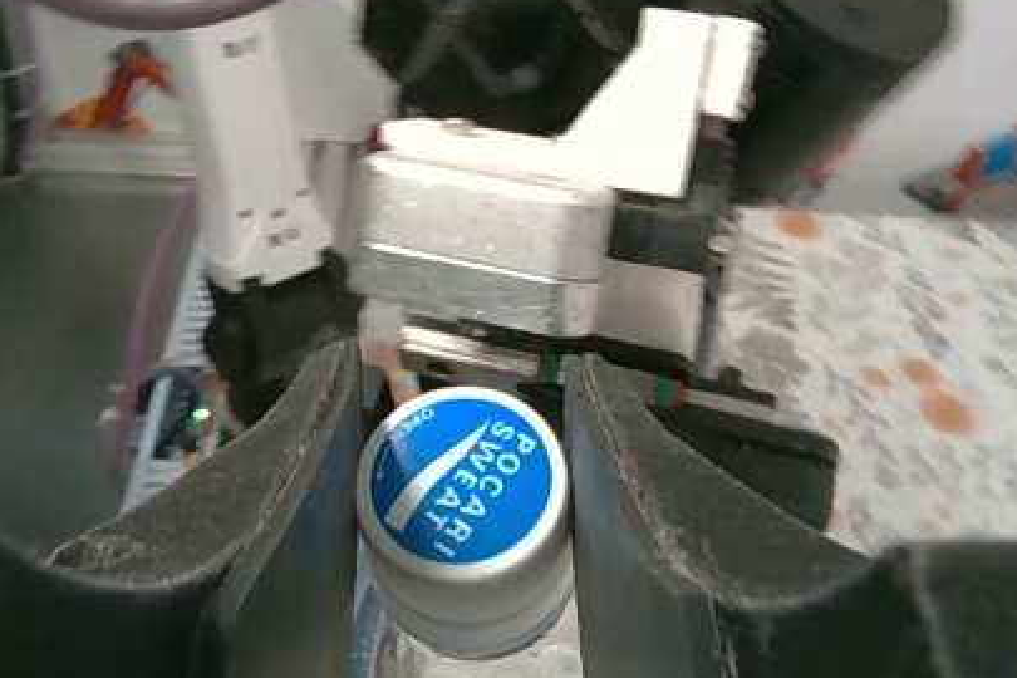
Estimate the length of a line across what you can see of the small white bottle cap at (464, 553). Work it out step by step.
Physical span ≈ 3.6 cm
Opposite edges: (459, 387), (468, 656)
Apparent span = √((468 − 459)² + (656 − 387)²) = 269 px
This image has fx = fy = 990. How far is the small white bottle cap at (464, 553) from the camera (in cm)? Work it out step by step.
Depth = focal length × physical span / apparent span = 990 × 3.6 / 269 = 13.2 cm
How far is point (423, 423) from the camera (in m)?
0.135
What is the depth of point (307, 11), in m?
0.813
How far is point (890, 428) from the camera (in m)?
0.702
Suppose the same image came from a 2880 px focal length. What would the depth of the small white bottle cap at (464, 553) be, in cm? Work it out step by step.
Depth = focal length × physical span / apparent span = 2880 × 3.6 / 269 = 38.5 cm
